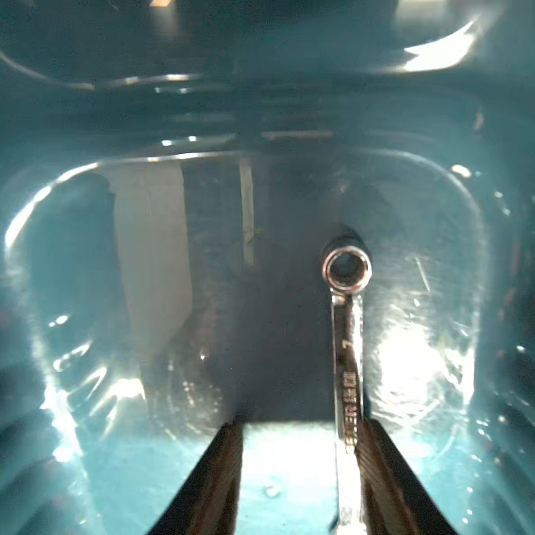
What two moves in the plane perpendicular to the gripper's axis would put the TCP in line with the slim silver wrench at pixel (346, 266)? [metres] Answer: 0.012 m to the right / 0.052 m up
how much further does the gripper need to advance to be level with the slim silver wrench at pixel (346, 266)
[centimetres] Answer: around 0.9 cm
